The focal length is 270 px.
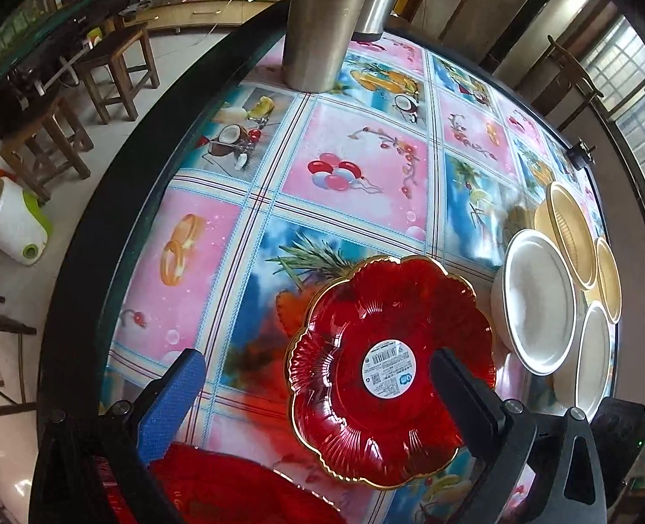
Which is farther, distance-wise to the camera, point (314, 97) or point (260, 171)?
point (314, 97)

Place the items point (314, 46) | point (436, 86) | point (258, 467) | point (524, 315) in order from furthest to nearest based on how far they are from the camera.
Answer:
point (436, 86) > point (524, 315) > point (314, 46) > point (258, 467)

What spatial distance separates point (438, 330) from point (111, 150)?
1.48 metres

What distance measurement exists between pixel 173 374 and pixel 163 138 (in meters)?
0.21

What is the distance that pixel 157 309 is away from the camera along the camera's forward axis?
15.4 cm

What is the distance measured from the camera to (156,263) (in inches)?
6.38

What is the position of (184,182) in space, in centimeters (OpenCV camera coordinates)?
(-10.8, -6.3, 18.4)

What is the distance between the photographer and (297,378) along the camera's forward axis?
0.468 ft

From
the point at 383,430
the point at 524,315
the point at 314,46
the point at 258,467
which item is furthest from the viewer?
the point at 524,315

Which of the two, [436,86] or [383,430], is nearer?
[383,430]

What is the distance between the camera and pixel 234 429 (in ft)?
0.47

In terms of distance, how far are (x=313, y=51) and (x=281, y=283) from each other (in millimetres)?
216

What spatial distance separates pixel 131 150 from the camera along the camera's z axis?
183 millimetres

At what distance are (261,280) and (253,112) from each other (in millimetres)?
162

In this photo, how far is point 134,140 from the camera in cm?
18.7

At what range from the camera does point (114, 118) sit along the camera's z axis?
0.98 m

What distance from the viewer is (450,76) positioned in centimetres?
33.5

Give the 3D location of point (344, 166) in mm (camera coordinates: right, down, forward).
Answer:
(19, -82, 220)

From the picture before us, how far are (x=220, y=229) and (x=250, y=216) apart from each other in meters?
0.02

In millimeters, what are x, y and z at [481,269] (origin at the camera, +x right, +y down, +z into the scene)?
(149, 6, 220)

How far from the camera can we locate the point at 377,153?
0.23 metres

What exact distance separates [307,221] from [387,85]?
22.9 cm
